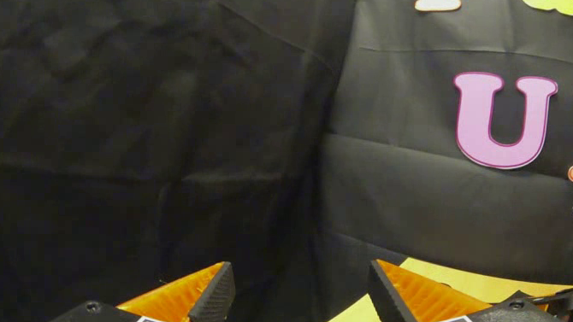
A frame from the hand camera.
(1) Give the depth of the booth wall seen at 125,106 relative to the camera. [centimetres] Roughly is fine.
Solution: approximately 35 centimetres
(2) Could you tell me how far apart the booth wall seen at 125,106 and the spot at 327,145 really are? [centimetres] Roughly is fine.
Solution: approximately 69 centimetres
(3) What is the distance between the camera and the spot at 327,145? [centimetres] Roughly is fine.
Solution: approximately 92 centimetres
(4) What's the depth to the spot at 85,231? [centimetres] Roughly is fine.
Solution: approximately 33 centimetres
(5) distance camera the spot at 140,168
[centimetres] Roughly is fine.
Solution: approximately 39 centimetres
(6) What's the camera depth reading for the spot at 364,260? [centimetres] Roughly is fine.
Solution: approximately 83 centimetres
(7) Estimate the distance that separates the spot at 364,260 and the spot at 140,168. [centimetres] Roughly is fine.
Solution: approximately 75 centimetres
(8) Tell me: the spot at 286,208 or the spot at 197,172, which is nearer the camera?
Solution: the spot at 197,172
